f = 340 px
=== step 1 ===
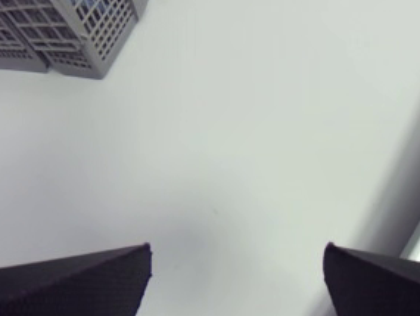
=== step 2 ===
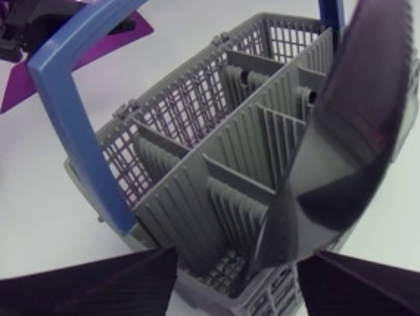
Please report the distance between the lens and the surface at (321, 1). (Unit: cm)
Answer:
Approximately 23.0 cm.
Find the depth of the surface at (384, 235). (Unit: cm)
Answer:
Approximately 23.9 cm.
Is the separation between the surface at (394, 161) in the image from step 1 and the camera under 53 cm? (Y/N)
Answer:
Y.
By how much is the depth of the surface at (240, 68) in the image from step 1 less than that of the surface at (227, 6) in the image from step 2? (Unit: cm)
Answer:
37.4 cm.
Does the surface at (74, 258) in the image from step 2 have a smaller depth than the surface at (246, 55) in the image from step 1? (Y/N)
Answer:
N.
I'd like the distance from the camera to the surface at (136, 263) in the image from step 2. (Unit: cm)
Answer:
Approximately 9.0 cm.
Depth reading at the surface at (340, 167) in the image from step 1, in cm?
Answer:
Approximately 21.9 cm.
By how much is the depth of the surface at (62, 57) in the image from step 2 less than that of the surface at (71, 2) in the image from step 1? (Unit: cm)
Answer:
8.1 cm.
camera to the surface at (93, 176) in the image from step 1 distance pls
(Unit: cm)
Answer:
Approximately 23.5 cm.
